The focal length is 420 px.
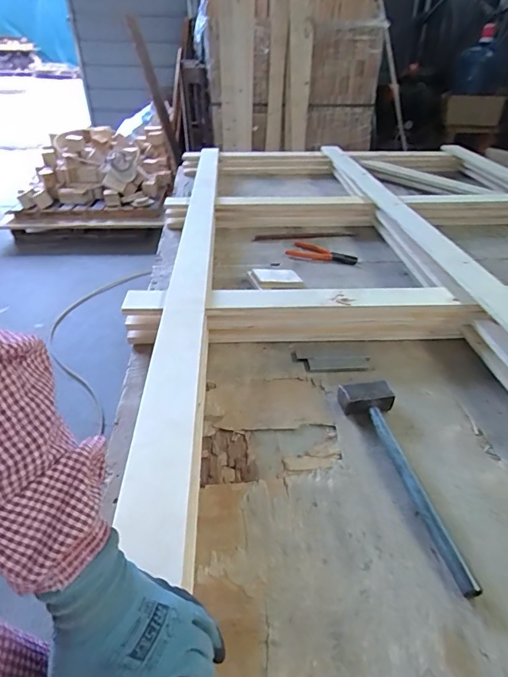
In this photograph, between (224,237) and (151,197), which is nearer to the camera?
(224,237)

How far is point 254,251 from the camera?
3.822ft

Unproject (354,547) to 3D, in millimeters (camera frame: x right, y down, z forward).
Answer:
(118, 246, 494)

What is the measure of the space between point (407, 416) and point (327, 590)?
30.3cm

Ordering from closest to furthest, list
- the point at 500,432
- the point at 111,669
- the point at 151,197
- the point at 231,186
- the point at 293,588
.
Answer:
the point at 111,669 → the point at 293,588 → the point at 500,432 → the point at 231,186 → the point at 151,197

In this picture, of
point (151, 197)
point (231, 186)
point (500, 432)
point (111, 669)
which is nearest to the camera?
point (111, 669)

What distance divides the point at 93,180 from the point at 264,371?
239.3cm

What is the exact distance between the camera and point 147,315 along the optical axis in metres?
0.76

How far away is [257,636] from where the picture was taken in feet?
1.36

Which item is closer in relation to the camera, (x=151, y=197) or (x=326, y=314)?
(x=326, y=314)

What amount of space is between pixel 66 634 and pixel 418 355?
2.275 feet

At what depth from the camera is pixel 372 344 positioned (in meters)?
0.81

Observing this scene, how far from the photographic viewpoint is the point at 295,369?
2.459 ft

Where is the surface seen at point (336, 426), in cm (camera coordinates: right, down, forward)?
(12.5, 13.4, 64.1)

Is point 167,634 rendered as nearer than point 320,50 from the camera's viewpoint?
Yes

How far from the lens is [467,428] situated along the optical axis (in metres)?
0.64

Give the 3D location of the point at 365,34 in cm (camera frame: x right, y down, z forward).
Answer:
(57.7, -158.1, 219.0)

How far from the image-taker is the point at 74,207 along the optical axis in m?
2.55

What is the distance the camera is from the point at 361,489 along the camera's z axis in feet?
1.84

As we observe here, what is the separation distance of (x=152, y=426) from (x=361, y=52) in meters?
2.54

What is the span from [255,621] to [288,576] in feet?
0.19

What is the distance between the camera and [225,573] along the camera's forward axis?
46.6 cm

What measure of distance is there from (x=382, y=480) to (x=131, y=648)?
37.9 cm
